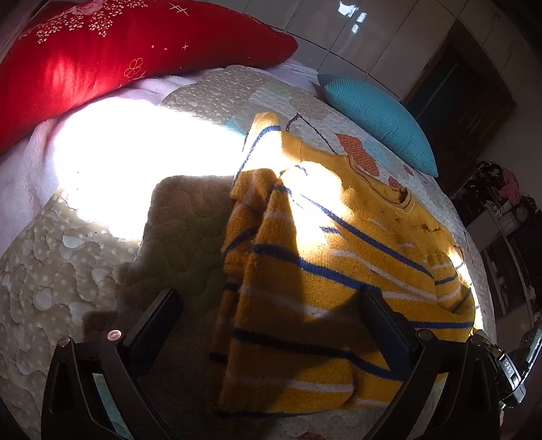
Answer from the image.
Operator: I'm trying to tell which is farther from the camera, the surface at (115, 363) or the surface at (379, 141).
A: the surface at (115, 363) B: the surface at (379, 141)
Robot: B: the surface at (379, 141)
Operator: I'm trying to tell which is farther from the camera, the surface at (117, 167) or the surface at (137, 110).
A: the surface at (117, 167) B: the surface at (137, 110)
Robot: B: the surface at (137, 110)
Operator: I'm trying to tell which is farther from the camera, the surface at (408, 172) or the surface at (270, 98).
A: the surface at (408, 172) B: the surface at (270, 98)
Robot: A: the surface at (408, 172)
